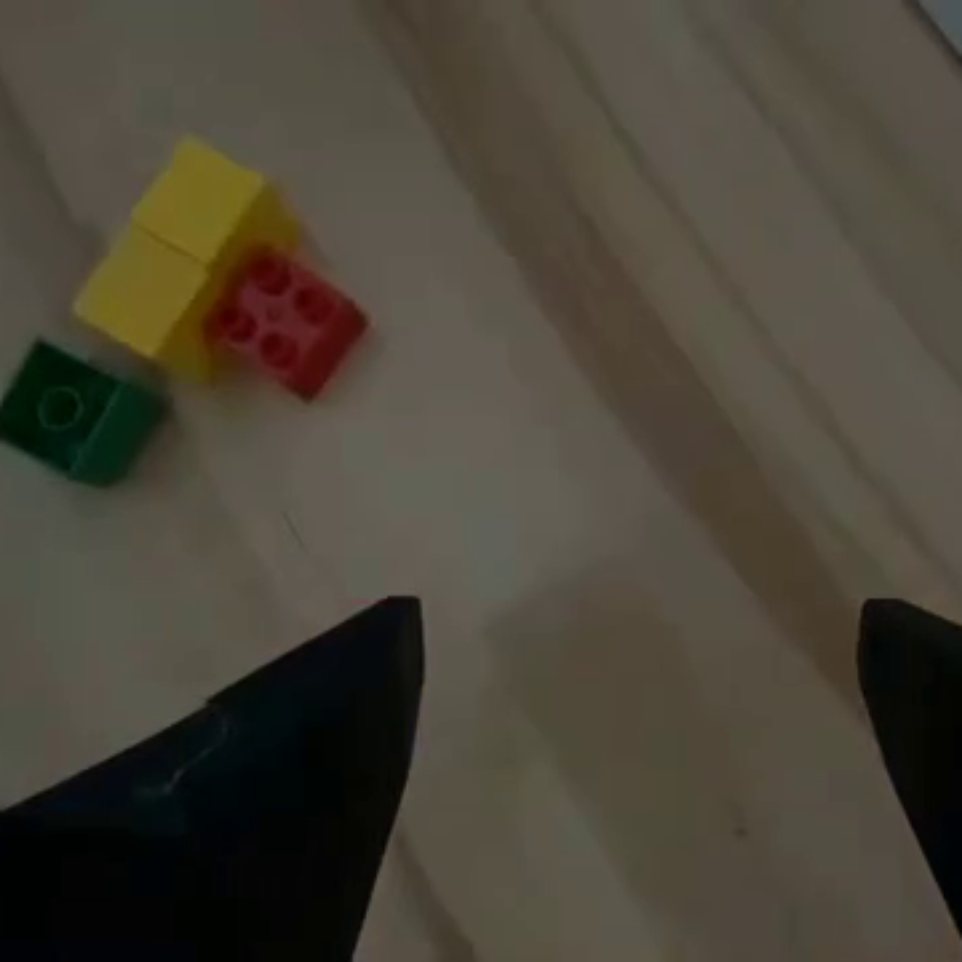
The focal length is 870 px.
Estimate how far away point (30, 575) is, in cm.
26.0
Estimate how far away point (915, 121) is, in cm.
26.2
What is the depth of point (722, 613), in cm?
24.3
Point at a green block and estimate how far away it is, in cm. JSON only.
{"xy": [81, 415], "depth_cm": 24.3}
